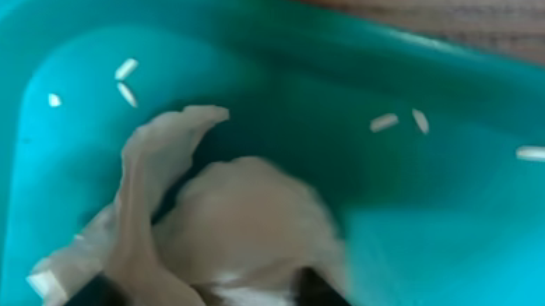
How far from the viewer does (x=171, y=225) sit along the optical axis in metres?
0.099

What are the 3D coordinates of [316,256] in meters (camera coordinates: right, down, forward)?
(0.009, 0.022, 0.100)

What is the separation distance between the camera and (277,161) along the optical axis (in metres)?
0.115

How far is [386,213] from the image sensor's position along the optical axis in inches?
4.54

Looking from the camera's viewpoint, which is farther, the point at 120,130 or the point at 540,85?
the point at 120,130

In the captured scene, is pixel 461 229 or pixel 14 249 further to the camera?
pixel 14 249

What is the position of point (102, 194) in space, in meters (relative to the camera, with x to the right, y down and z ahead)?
(-0.048, 0.012, 0.124)

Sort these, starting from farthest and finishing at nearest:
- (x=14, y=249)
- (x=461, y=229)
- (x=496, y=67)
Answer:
(x=14, y=249)
(x=461, y=229)
(x=496, y=67)

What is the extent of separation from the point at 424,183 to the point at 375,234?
0.68 inches

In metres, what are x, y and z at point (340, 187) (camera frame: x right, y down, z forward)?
(0.016, 0.008, 0.115)

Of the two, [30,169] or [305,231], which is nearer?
[305,231]

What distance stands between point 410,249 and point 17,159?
11.0cm

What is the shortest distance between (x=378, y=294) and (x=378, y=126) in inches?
1.76

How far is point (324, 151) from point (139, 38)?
0.053 m

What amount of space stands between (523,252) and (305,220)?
0.172 ft

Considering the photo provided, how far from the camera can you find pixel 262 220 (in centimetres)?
10.0

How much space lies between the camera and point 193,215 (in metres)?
0.099

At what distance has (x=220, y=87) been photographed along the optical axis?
11.0 centimetres

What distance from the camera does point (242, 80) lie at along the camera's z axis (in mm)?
109

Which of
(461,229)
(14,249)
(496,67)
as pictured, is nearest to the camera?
(496,67)

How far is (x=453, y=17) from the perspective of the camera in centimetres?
10.3

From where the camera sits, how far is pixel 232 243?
0.315 ft

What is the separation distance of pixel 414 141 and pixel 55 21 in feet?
0.294
